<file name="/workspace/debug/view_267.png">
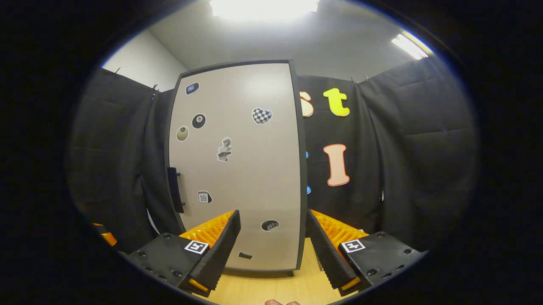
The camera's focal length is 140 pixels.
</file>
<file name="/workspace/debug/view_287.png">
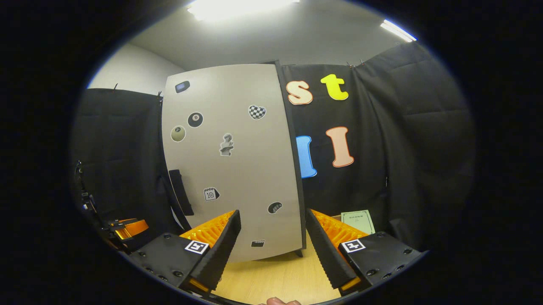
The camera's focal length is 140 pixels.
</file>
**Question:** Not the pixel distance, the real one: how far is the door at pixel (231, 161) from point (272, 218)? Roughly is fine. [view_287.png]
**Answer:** 24 centimeters.

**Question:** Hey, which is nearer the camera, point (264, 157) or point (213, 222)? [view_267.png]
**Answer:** Point (213, 222).

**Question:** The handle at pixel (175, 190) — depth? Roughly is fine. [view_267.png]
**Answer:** 27 centimeters.

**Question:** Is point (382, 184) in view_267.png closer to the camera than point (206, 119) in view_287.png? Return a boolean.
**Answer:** False

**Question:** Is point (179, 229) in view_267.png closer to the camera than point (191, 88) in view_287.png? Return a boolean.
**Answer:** False

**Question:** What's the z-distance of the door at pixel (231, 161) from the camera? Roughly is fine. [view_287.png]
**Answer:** 35 centimeters.

